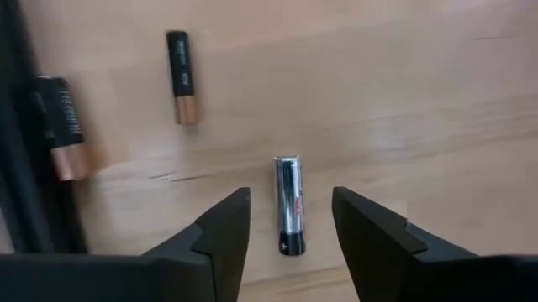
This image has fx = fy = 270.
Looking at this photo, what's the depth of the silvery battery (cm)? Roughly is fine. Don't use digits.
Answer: thirteen centimetres
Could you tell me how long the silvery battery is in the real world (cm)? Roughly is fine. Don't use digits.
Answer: five centimetres
